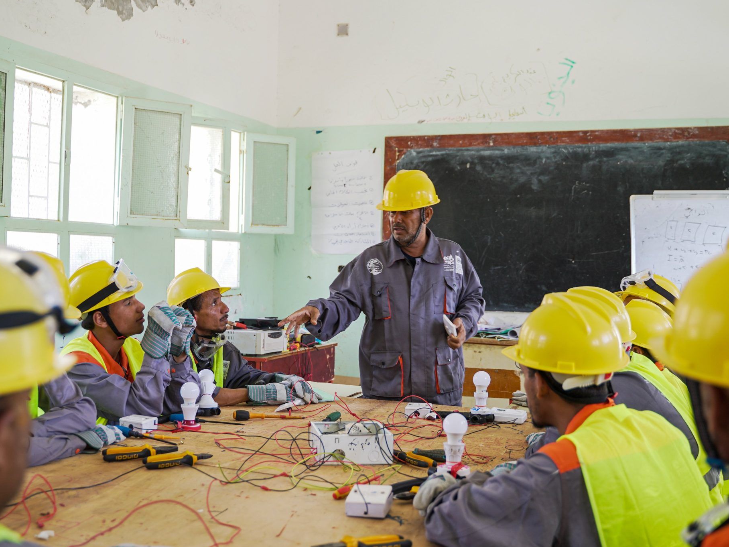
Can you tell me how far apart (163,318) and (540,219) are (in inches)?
168

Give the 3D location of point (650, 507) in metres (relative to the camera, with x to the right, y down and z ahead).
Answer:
(0.68, 0.56, 1.57)

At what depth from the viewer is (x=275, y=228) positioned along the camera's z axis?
661 cm

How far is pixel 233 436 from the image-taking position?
2601mm

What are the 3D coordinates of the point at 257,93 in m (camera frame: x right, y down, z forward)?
(-1.11, -1.87, 6.67)

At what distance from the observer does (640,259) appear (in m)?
5.76

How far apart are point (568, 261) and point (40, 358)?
18.6 ft

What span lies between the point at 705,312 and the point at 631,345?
1558 mm

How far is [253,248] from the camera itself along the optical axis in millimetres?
6691

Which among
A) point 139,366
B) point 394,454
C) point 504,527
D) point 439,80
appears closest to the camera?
point 504,527

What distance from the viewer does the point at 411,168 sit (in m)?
6.62

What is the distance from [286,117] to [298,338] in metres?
2.65

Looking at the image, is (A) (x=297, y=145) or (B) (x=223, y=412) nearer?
(B) (x=223, y=412)

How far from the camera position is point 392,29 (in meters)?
6.59

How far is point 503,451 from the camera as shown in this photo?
8.18 ft

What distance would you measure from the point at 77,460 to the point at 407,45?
5430 millimetres

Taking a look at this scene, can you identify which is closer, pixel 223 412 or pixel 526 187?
pixel 223 412

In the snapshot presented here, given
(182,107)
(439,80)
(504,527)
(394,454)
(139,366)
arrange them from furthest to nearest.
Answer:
(439,80) → (182,107) → (139,366) → (394,454) → (504,527)

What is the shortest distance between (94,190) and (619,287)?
15.2ft

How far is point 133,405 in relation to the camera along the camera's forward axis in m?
2.76

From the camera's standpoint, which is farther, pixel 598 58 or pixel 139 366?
pixel 598 58

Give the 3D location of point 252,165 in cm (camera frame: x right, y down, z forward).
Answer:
(-111, -107, 639)

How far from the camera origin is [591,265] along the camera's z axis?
6.05 meters
